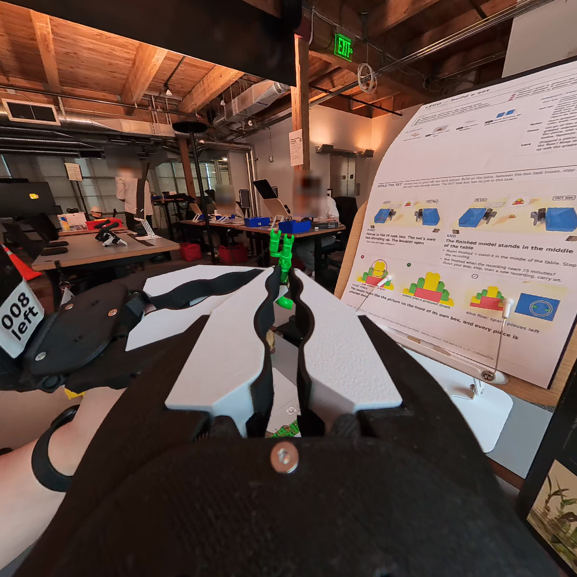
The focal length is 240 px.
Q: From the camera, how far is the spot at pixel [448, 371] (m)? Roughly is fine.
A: 0.5 metres
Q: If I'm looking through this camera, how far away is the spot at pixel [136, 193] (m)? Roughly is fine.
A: 2.0 metres
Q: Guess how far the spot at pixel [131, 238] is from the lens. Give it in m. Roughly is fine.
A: 2.1 metres
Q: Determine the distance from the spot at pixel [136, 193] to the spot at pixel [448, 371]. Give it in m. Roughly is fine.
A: 2.3 metres
